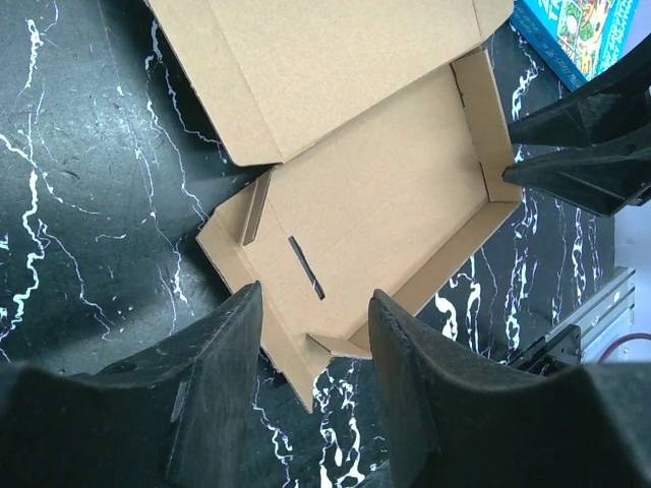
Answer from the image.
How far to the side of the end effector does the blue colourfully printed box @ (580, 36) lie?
Right: 25.6 centimeters
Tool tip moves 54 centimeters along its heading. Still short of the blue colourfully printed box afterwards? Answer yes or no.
No
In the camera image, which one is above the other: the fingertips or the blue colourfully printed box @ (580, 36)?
The blue colourfully printed box @ (580, 36)
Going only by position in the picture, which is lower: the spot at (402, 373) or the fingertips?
The spot at (402, 373)
